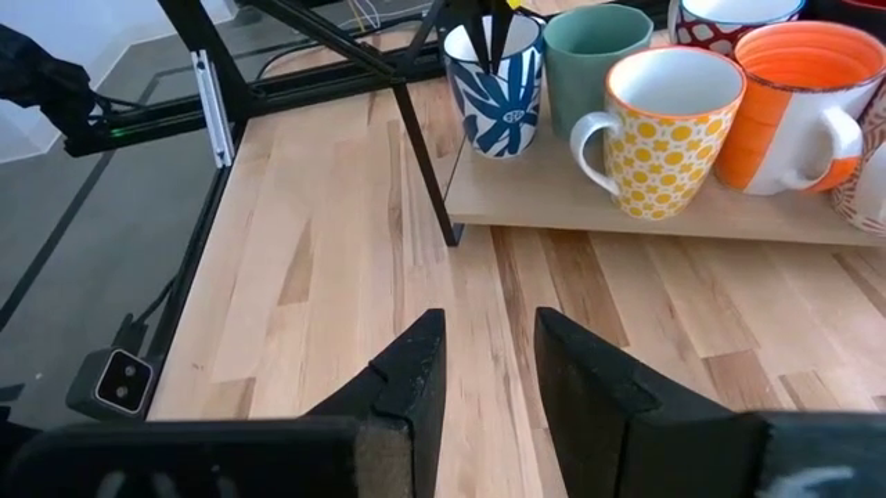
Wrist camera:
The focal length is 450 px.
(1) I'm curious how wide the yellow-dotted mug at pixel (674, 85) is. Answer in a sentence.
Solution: From the image, the width of the yellow-dotted mug at pixel (674, 85) is estimated at 86 millimetres.
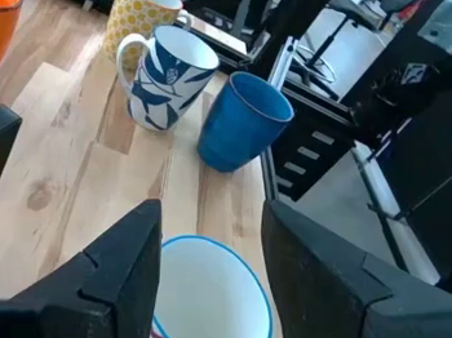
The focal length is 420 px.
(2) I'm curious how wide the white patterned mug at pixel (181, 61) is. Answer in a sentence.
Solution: From the image, the width of the white patterned mug at pixel (181, 61) is estimated at 104 millimetres.
